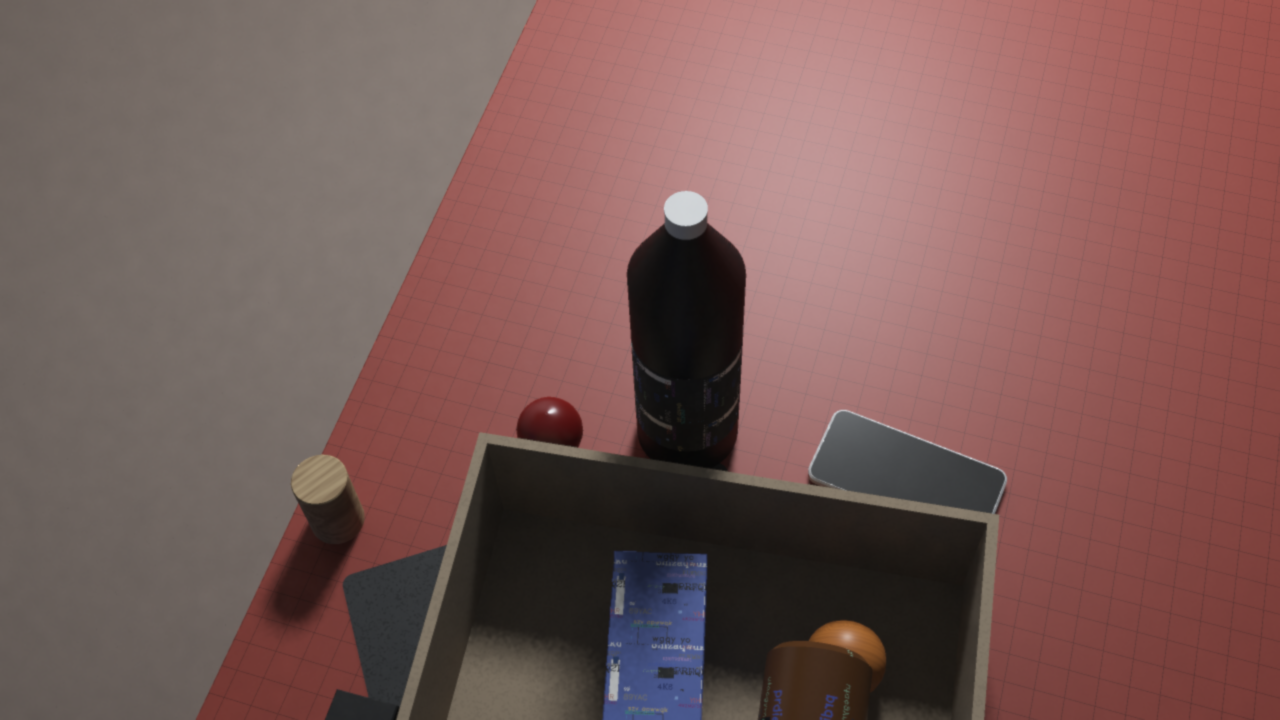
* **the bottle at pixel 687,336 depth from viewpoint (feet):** 3.5
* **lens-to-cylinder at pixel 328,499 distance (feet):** 3.8
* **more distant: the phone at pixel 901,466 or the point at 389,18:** point at 389,18
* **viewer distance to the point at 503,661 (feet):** 3.8
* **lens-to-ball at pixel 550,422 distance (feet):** 4.0
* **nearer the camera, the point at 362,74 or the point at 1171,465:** point at 1171,465
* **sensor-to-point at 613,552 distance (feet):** 4.0
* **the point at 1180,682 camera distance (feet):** 3.7
